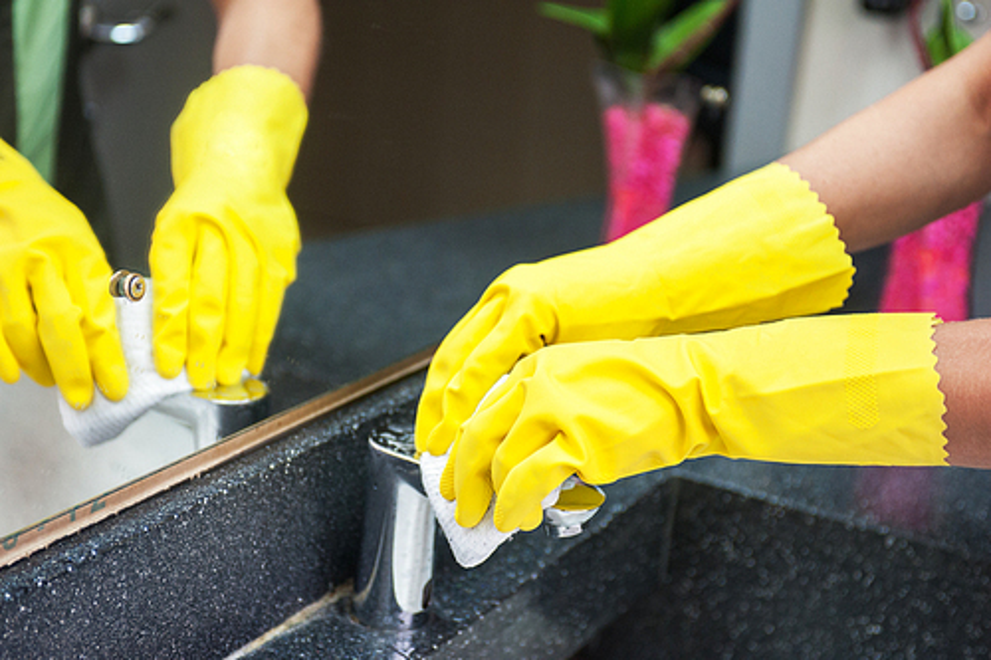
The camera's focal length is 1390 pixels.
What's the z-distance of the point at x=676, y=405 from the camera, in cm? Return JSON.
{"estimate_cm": 70.8}
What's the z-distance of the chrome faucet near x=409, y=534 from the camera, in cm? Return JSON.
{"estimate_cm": 79.0}
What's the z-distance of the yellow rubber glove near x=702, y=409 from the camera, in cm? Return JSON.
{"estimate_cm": 71.2}
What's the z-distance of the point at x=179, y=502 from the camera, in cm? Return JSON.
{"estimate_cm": 72.1}
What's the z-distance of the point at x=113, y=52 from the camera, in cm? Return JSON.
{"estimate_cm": 73.5}
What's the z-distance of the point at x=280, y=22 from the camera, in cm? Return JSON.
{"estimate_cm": 80.9}
